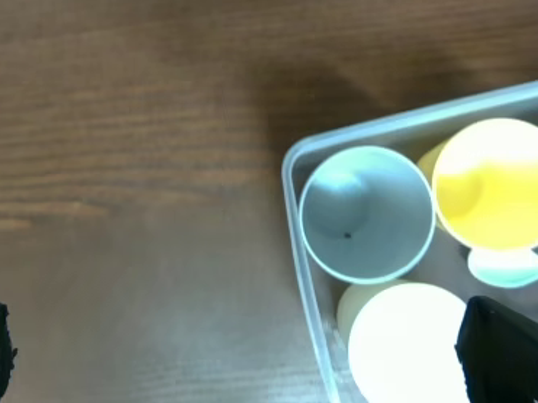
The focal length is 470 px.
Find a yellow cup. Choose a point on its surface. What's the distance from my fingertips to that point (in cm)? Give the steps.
Where the fingertips would meet: at (220, 323), depth ≈ 9.5 cm
Yellow cup: at (498, 170), depth ≈ 27.6 cm
Ahead = object depth - fingertip depth = 27.6 - 9.5 = 18.1 cm
Right of the fingertips ≈ 16.1 cm
Down from the fingertips ≈ -2.6 cm
Straight-line distance = √(ahead² + right² + down²) = √(18.1² + 16.1² + (-2.6)²) = 24.4 cm
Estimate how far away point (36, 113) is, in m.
0.364
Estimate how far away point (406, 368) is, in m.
0.260
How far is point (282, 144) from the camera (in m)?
0.359
